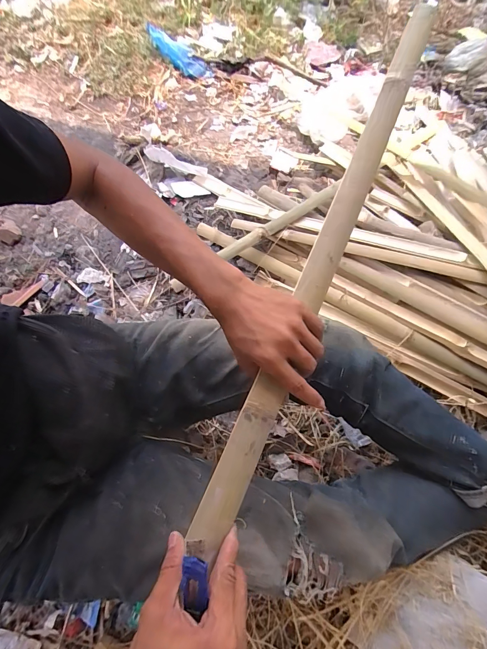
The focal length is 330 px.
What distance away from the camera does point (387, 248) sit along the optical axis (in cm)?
79.3

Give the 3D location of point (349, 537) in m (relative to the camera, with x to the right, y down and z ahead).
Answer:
(0.138, 0.276, 0.423)

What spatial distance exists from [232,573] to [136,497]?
0.561ft

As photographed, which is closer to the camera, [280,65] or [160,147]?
[160,147]

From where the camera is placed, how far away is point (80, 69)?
3.598 ft

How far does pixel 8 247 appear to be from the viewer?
0.87 m

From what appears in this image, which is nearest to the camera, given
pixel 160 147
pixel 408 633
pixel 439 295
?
pixel 408 633

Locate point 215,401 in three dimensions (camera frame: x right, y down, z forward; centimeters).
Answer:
(-4.4, 12.0, 50.8)

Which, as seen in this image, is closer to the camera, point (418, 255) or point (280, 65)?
point (418, 255)

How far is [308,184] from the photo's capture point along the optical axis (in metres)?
0.99

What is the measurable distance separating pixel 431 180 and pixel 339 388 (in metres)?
0.74

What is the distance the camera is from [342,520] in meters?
0.43

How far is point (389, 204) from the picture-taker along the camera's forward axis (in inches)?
35.27

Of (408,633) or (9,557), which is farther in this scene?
(408,633)

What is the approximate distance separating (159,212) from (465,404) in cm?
71.9

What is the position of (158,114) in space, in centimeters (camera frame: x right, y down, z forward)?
(-27.4, -68.0, 105.6)

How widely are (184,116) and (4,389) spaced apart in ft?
3.40

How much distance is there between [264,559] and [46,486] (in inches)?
10.82

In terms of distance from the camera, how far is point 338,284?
798 millimetres

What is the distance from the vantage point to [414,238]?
79.8 cm

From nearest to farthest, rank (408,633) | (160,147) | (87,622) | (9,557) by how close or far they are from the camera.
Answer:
(9,557) → (408,633) → (87,622) → (160,147)

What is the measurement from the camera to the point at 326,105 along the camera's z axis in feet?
3.53

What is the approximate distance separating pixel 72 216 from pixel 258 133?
63.9 cm
